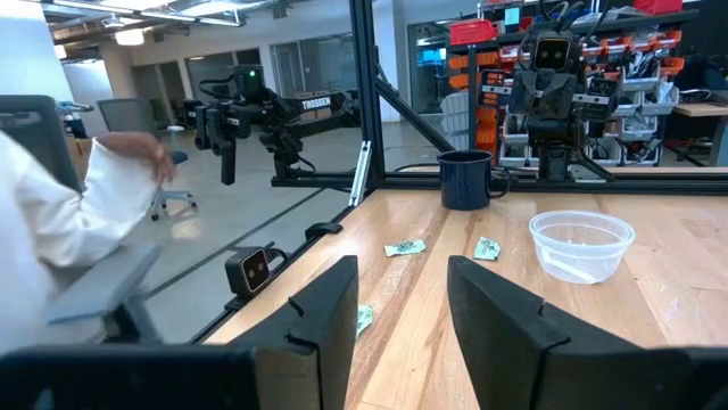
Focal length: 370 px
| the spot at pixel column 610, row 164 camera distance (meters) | 2.04 |
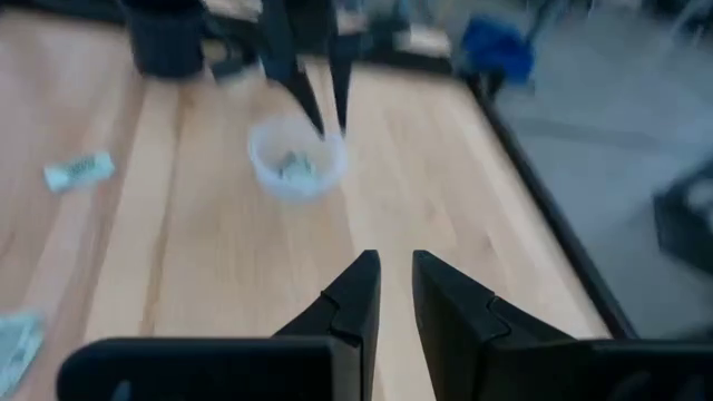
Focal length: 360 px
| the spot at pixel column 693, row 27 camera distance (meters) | 4.85 |
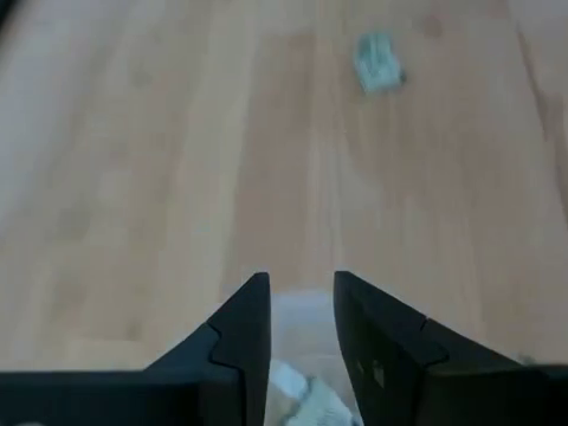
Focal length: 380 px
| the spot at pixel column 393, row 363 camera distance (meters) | 0.07 |
